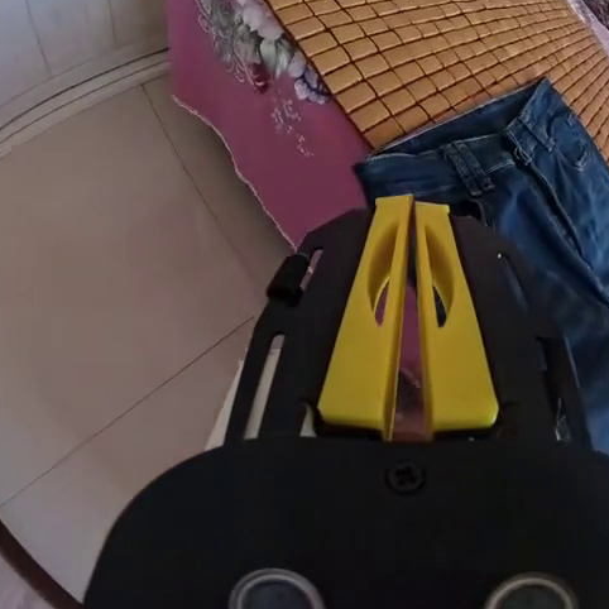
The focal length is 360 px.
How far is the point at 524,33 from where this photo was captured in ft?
1.239

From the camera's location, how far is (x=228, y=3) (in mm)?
313

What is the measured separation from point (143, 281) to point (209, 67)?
0.428m

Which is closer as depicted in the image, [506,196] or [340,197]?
[506,196]

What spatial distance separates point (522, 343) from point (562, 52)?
69.5cm

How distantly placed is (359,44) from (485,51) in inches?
8.09

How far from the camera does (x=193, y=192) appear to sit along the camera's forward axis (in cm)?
75.8

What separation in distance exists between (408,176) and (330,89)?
115 mm

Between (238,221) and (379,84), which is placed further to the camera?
(238,221)

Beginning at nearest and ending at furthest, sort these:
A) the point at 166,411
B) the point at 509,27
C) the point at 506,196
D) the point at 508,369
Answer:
1. the point at 508,369
2. the point at 506,196
3. the point at 509,27
4. the point at 166,411

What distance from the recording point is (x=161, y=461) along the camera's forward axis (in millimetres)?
666

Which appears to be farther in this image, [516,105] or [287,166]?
[287,166]

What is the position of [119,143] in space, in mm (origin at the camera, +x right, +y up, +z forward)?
(-444, 321, 727)

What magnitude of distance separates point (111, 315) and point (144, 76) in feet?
1.832

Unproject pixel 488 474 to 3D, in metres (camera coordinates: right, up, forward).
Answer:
(0.026, -0.029, 0.050)

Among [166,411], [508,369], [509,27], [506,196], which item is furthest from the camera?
[166,411]

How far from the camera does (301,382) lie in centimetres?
7.6

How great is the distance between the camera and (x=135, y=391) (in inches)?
26.72

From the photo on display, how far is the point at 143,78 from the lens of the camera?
75.1 centimetres

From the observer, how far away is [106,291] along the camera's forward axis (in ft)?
2.271

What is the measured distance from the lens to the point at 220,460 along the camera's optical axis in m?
0.063

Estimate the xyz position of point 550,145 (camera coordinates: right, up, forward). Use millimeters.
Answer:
(274, 170, 306)

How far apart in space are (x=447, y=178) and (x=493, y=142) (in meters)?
0.078
